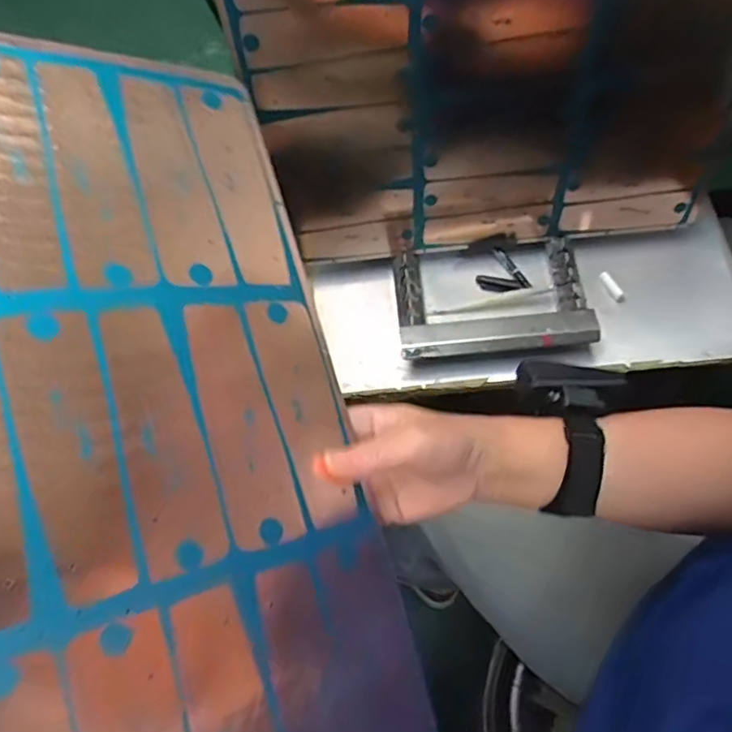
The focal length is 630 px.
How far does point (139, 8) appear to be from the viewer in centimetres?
142.0

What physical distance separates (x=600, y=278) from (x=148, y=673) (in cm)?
57.6

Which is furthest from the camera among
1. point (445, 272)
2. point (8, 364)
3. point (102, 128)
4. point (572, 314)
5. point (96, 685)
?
point (445, 272)

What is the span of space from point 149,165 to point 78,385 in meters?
0.137

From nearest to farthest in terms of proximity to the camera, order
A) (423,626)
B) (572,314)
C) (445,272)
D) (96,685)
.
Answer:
1. (96,685)
2. (572,314)
3. (445,272)
4. (423,626)

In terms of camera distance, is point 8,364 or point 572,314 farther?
point 572,314

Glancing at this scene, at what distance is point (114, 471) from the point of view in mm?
296

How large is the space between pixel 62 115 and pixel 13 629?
25.5 cm

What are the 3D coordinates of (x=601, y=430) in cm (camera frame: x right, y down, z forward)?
(15.6, 4.3, 41.3)

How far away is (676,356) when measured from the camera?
0.640 m

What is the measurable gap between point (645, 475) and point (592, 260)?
334 mm

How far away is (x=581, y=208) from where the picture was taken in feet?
2.179

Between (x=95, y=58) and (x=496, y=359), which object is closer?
(x=95, y=58)

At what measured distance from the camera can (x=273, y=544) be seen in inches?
12.60

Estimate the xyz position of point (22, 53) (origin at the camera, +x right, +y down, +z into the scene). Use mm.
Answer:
(-179, -162, 346)

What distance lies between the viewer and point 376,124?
60.3cm

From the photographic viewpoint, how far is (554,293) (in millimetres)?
665

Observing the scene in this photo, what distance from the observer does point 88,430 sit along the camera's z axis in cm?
29.6

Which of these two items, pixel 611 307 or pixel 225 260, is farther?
pixel 611 307

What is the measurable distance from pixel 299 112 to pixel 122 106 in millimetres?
255

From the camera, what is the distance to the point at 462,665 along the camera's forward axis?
0.914m

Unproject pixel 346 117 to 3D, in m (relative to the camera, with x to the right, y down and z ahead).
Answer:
(-0.017, -0.226, 0.595)

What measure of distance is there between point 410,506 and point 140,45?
4.782 ft
